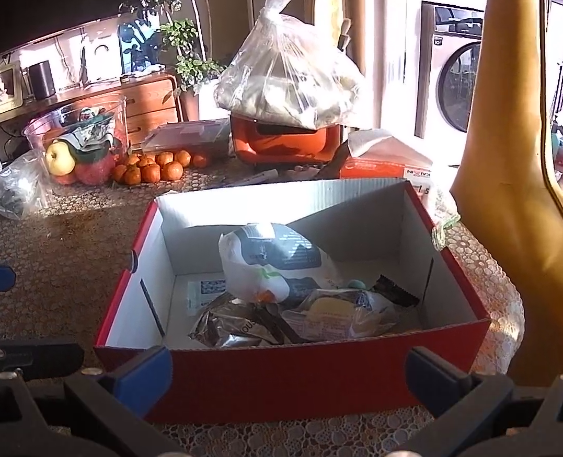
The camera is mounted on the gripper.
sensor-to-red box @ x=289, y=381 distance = 25.9 centimetres.
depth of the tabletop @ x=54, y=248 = 55.1 centimetres.
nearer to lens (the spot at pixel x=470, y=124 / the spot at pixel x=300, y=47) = The spot at pixel x=300, y=47.
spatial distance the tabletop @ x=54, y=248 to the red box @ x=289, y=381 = 47.9 centimetres.
